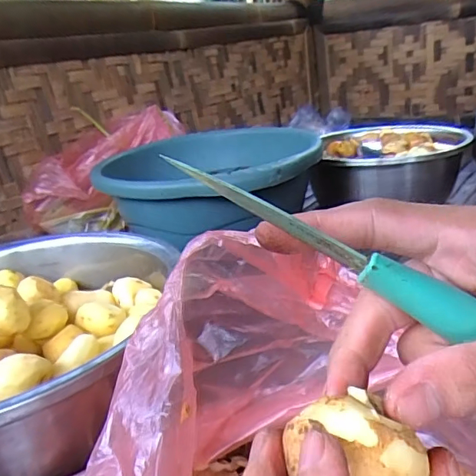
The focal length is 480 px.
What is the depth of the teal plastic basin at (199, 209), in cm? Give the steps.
Edge pixels: (117, 208), (321, 148)
Physical size ≈ 33.7 cm
Size in the image = √((321 − 117)² + (208 − 148)²) = 213 px
Distance = focal length × physical size ÷ size in the image = 480 × 33.7 ÷ 213 = 75.9 cm
